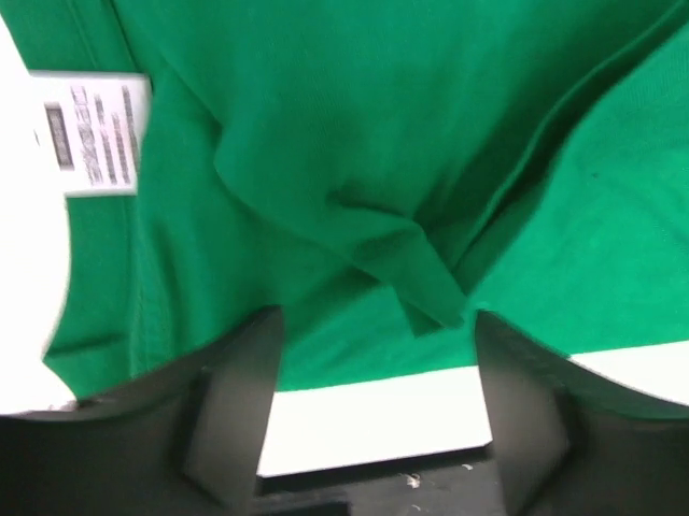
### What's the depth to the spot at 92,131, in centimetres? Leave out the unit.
13.7

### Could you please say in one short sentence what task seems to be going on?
A robot gripper seems to be handling or folding a piece of fabric.

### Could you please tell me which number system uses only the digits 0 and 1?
The binary system

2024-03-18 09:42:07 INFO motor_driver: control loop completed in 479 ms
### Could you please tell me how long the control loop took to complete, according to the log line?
479 ms

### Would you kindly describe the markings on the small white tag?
Dark printed lines and a bar

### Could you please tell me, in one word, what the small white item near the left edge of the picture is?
Label

